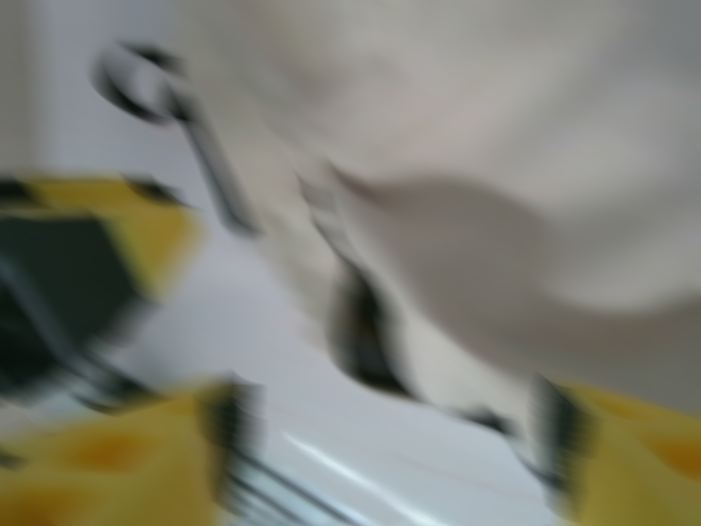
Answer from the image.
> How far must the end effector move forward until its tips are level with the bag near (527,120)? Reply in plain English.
The bag near (527,120): 10.7 centimeters.
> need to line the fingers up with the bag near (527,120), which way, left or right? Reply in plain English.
Should be right.
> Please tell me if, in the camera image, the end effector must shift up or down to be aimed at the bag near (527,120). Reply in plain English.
Needs to go up.
